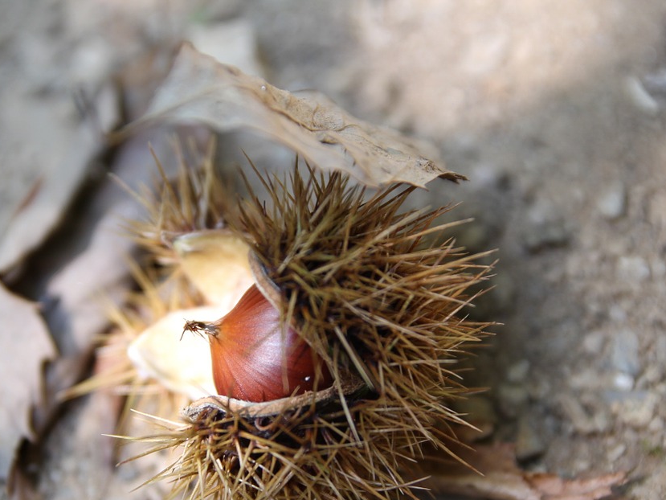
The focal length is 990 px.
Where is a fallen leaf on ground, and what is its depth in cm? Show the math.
Pixel: (20, 308)
Opposite edges: (2, 444), (112, 110)
Apparent span = √((112 - 2)² + (444 - 110)²) = 352 px
Actual span ≈ 7.2 cm
Distance = focal length · actual span / apparent span = 990 · 7.2 / 352 = 20.2 cm
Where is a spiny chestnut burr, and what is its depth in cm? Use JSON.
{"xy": [323, 360], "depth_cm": 16.0}
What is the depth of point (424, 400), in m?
0.16
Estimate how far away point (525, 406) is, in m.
0.19
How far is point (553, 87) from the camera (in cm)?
20.5
